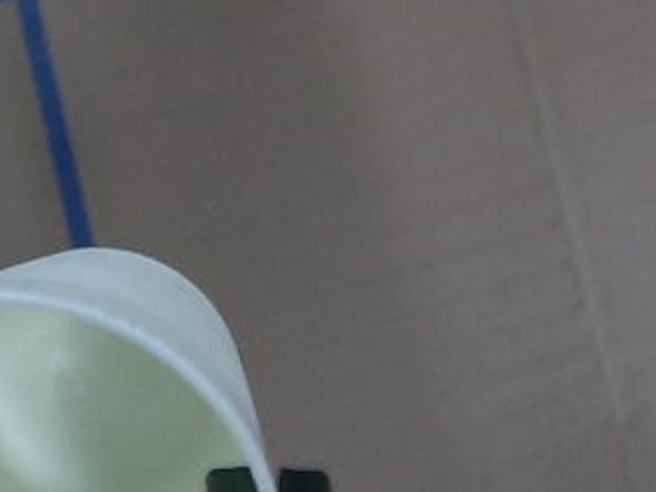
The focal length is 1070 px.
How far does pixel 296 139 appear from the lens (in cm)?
52.0

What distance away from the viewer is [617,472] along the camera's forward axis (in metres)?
0.56

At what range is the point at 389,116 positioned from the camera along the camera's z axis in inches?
21.29

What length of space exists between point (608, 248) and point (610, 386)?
71 millimetres

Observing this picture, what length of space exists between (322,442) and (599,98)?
0.24m

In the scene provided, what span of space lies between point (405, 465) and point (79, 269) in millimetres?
341

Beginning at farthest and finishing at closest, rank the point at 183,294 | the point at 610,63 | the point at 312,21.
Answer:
the point at 610,63 → the point at 312,21 → the point at 183,294

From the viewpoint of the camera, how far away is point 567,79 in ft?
1.91

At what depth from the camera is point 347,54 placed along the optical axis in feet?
1.76

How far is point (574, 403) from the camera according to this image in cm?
56.0

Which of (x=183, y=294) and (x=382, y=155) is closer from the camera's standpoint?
(x=183, y=294)

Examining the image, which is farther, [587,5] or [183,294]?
[587,5]

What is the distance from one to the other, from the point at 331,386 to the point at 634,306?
17.4cm

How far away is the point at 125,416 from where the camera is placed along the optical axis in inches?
8.53

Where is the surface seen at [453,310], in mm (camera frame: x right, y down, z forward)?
(61, 31, 540)

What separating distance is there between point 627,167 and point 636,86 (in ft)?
0.15

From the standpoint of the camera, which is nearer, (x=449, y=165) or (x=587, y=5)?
(x=449, y=165)

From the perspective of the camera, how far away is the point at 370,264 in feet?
1.73

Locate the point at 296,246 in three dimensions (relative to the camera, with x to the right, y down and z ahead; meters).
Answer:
(-0.015, 0.000, 0.513)

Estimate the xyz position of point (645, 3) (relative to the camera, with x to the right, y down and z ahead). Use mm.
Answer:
(177, -136, 611)

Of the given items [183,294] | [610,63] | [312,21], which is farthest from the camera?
[610,63]

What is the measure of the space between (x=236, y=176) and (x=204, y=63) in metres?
0.06

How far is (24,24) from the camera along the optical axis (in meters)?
0.47
